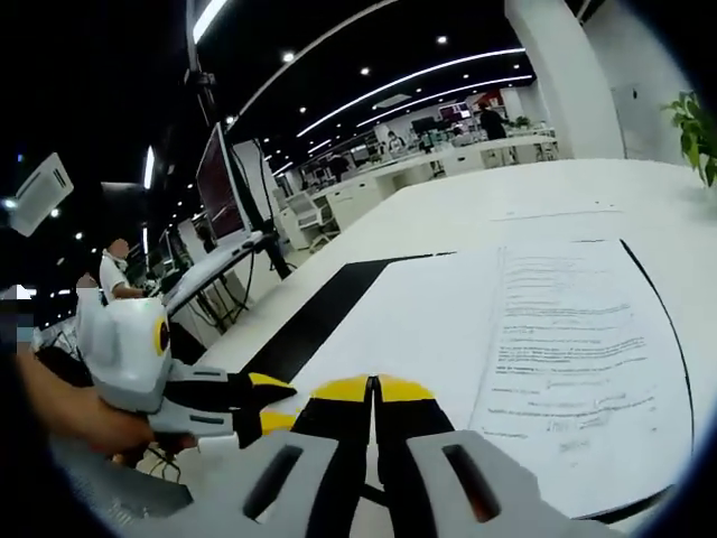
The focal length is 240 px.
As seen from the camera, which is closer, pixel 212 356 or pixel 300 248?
pixel 212 356

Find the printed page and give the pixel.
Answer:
(582, 348)

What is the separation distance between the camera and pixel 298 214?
325.1 centimetres

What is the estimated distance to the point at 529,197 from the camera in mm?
413

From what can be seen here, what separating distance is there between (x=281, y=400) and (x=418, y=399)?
17.9cm

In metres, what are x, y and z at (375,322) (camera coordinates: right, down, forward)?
(0.009, 0.054, 0.265)

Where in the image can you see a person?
(112, 268)

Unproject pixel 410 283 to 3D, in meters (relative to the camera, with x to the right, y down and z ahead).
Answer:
(0.056, 0.011, 0.309)

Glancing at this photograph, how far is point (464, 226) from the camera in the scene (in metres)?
0.408

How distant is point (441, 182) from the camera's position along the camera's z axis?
86.6cm

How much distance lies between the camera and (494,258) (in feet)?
0.880

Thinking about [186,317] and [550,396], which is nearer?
[550,396]

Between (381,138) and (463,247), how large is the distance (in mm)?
6028

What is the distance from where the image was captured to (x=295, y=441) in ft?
0.175

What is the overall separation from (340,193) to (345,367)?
8.918ft

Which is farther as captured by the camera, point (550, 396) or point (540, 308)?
point (540, 308)

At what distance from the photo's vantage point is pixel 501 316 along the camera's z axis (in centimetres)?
18.7

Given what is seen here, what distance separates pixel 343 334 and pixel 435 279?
0.131 m

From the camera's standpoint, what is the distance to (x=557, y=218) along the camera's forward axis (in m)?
0.298
